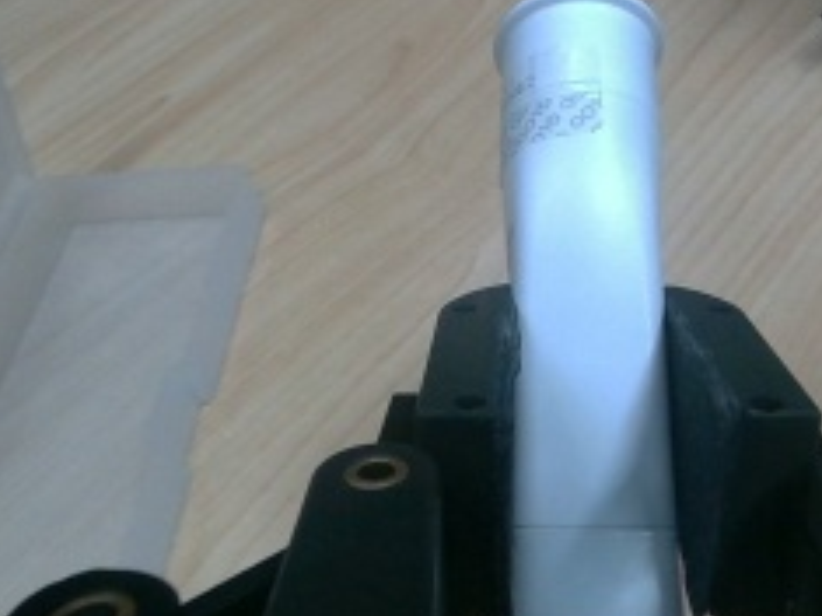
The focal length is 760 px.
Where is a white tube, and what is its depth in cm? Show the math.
Position in the image: (585, 299)
Edge pixels: (520, 311), (664, 308)
Size in pixels = sqrt((664 - 520)^2 + (311 - 308)^2) = 144 px
Actual size: about 1.8 cm
Depth = focal length * actual size / size in pixels = 760 * 1.8 / 144 = 9.5 cm
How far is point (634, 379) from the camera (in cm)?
9.3
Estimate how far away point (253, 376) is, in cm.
21.2
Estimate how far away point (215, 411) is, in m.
0.21
